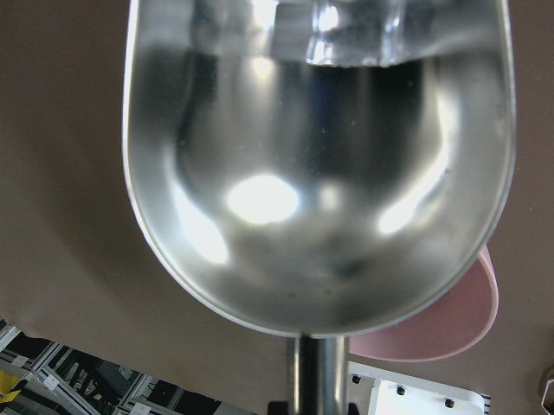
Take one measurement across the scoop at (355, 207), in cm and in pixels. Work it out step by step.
True size ≈ 9.6 cm
Edges: (133, 207), (502, 207)
Apparent size = 502 - 133 = 369 px
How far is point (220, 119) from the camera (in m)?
0.118
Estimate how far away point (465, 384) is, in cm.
49.3
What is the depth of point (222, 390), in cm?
86.5
